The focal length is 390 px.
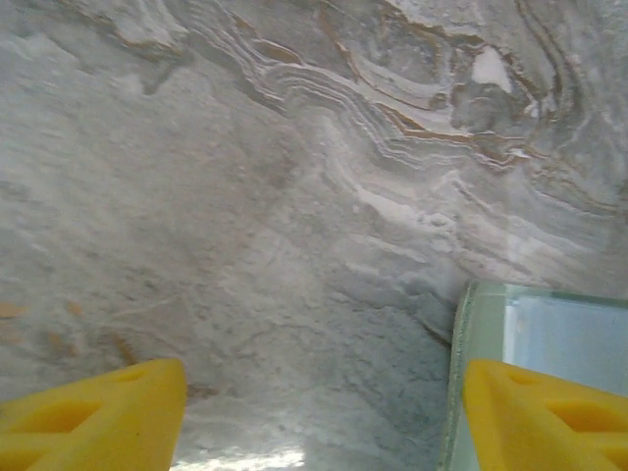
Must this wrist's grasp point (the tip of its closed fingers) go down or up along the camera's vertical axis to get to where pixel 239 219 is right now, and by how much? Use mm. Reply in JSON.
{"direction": "up", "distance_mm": 40}

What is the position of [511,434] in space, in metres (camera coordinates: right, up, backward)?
(0.036, -0.037, -0.071)

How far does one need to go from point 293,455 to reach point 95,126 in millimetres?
114

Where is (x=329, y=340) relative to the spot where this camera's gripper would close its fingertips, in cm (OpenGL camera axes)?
(0.2, 0.0, -3.5)

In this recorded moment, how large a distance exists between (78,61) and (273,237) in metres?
0.07

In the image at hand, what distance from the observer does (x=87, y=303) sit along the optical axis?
10.1cm

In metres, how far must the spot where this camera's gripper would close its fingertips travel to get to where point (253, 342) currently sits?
0.03

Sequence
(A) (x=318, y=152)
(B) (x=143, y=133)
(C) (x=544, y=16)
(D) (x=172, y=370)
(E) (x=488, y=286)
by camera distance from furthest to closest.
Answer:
(C) (x=544, y=16)
(E) (x=488, y=286)
(A) (x=318, y=152)
(B) (x=143, y=133)
(D) (x=172, y=370)

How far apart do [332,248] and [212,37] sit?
0.08 metres

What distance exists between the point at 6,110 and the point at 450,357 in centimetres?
15.9

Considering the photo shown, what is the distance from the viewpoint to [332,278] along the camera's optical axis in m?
0.13

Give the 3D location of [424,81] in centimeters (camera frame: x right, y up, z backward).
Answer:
(4.1, 5.9, -14.7)

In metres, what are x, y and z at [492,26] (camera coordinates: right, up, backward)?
(0.074, 0.090, -0.162)

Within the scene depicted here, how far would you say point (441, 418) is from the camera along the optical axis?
144 mm

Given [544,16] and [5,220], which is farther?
[544,16]

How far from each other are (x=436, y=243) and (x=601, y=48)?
0.14m

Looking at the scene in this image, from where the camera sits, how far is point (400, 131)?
14.2cm

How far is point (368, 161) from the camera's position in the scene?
136 millimetres

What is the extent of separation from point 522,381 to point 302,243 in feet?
0.24

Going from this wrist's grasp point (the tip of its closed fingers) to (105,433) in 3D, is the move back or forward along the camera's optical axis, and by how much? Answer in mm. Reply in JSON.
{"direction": "back", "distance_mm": 31}

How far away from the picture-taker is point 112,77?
0.347 ft

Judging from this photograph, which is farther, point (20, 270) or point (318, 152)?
point (318, 152)

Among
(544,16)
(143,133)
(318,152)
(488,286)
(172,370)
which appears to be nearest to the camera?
(172,370)

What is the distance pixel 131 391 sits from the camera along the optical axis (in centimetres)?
7.3

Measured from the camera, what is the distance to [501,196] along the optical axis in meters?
0.16

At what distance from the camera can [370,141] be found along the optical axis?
137 millimetres

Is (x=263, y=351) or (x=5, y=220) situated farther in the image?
(x=263, y=351)
